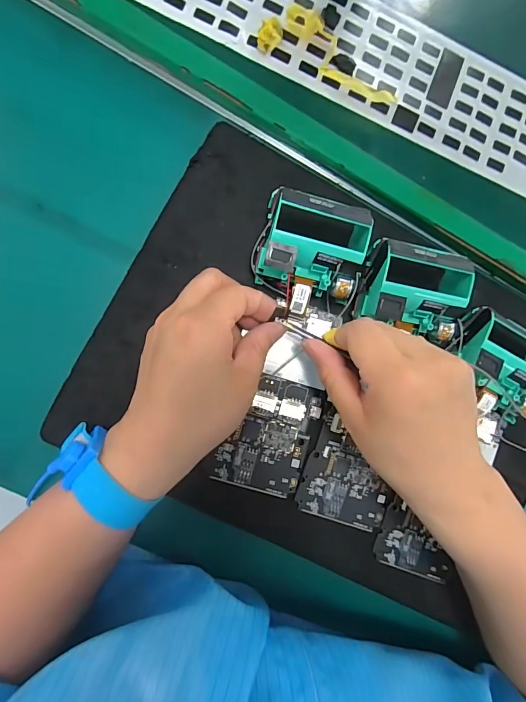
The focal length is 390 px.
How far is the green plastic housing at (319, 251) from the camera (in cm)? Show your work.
Opposite edges: (262, 233), (364, 261)
True span ~ 7.0 cm
Span in the image = sqrt((364 - 262)**2 + (261 - 233)**2) = 106 px
Distance from the camera = focal length * true span / span in the image = 390 * 7.0 / 106 = 25.8 cm
